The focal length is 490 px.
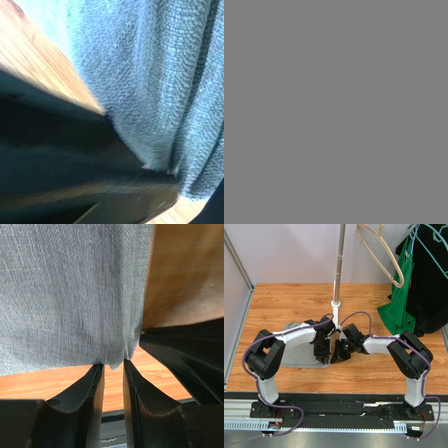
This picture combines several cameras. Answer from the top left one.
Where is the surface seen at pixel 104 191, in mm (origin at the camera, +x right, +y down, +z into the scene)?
(-1, 20, 129)

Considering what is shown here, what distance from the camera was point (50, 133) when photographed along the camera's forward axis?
12.9 centimetres

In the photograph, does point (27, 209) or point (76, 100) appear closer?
point (27, 209)

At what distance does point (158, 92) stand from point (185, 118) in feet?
0.04

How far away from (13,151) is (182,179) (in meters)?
0.07

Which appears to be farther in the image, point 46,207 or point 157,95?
point 157,95

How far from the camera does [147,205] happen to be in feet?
0.49

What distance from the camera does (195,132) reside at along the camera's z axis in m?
0.15

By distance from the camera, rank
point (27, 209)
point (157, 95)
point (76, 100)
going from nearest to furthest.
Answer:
1. point (27, 209)
2. point (157, 95)
3. point (76, 100)

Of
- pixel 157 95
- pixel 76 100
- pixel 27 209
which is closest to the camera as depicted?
pixel 27 209

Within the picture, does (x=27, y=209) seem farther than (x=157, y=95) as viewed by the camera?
No

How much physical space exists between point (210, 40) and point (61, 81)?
128 millimetres

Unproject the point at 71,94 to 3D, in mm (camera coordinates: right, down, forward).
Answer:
(-18, -9, 246)

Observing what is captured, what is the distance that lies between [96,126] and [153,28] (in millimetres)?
33

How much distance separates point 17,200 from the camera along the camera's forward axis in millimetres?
109

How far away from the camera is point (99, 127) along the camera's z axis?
0.14m

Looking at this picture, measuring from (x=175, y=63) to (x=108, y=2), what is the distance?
0.04m

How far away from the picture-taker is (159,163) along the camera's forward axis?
0.557 feet

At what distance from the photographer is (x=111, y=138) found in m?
0.15

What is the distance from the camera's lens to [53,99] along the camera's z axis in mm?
134

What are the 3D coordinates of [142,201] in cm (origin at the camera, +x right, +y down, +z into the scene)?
(0.9, 2.6, 14.4)

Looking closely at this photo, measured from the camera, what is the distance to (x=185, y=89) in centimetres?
14.6
